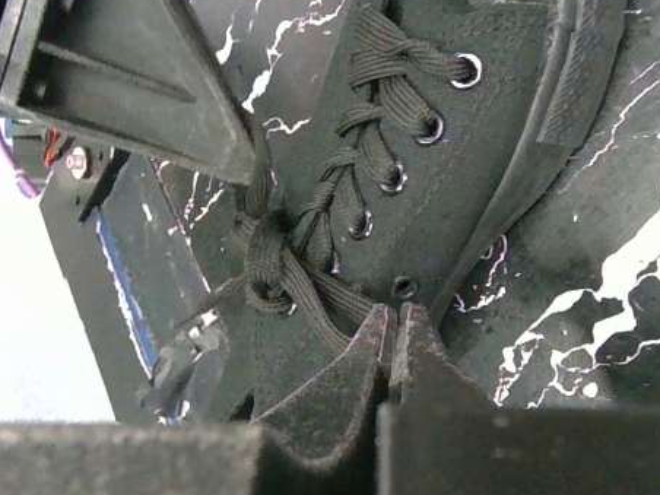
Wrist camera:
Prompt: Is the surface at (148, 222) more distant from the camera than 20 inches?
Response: No.

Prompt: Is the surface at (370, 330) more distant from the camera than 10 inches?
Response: No.

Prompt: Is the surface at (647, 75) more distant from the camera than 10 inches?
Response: No.

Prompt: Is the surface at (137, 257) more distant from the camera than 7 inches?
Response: Yes.

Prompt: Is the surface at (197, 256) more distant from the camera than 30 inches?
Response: No.

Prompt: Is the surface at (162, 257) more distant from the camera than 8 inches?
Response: Yes.

